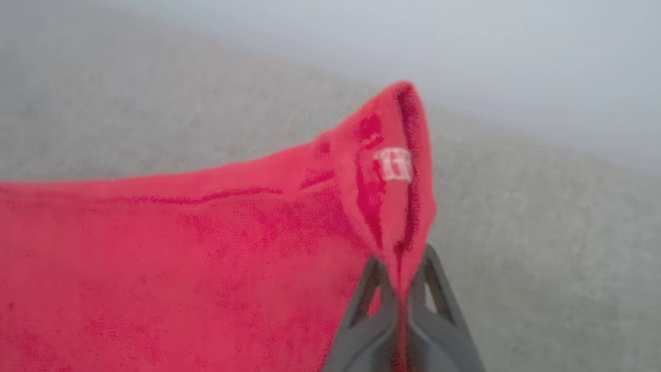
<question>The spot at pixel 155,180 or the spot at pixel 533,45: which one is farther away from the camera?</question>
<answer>the spot at pixel 533,45</answer>
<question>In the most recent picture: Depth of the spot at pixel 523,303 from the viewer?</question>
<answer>around 7.7 inches</answer>
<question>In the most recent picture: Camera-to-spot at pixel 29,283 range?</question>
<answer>around 8.3 inches</answer>
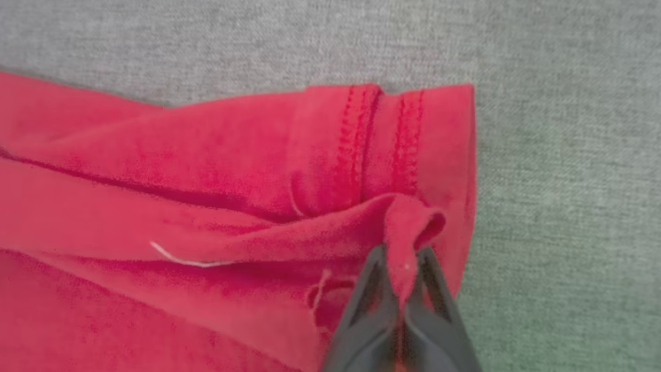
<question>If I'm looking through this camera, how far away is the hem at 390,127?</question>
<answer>around 4.4 inches</answer>
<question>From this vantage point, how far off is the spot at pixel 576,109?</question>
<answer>around 4.5 inches</answer>
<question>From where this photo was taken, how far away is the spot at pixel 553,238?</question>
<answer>around 4.4 inches</answer>
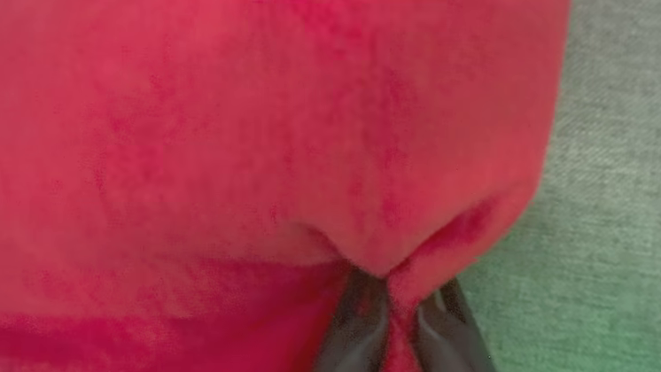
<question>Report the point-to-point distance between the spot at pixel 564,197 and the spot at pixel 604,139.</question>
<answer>around 0.6 inches</answer>
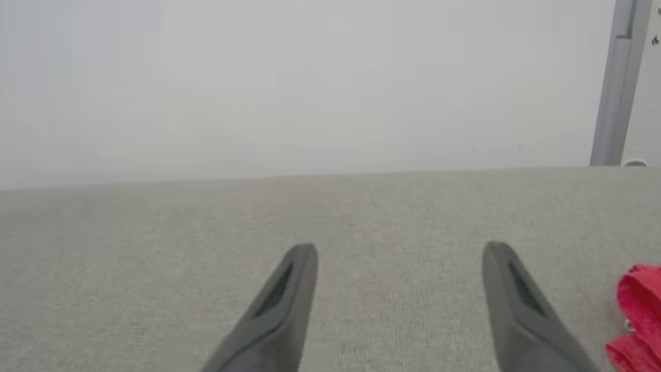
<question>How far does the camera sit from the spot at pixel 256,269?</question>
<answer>around 13.4 inches</answer>
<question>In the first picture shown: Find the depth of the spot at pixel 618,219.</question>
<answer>around 8.3 inches</answer>
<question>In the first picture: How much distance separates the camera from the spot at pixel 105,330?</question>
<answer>around 7.8 inches</answer>
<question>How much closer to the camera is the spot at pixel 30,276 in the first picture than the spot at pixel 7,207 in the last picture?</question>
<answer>13.2 inches</answer>
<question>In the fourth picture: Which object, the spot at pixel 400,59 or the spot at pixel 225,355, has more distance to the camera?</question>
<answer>the spot at pixel 400,59</answer>
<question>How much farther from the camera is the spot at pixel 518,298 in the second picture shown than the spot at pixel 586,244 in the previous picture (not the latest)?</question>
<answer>1.2 inches</answer>
